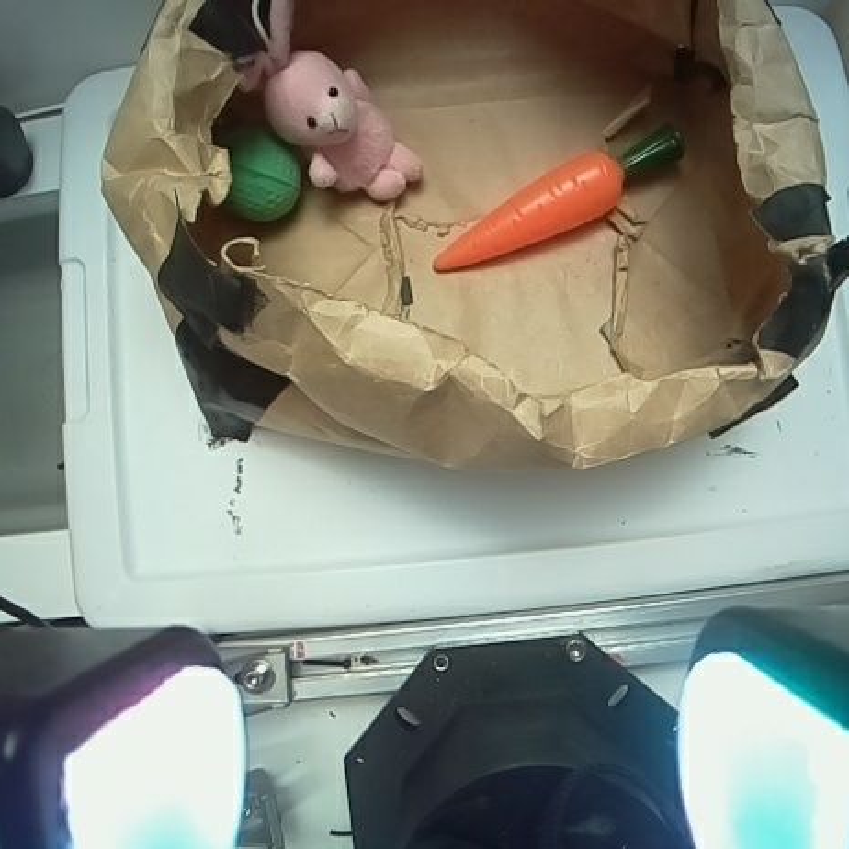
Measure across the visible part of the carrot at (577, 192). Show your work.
True size ≈ 12.8 cm
Edge pixels: (434, 264), (680, 141)
Size in pixels = sqrt((680 - 434)^2 + (264 - 141)^2) = 275 px
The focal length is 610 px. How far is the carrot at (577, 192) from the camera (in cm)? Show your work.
Depth = focal length * true size / size in pixels = 610 * 12.8 / 275 = 28.4 cm
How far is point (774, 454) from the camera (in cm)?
28.5
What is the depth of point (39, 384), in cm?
29.7
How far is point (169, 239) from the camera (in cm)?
18.7
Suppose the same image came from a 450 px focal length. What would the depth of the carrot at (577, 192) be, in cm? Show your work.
Depth = focal length * true size / size in pixels = 450 * 12.8 / 275 = 20.9 cm
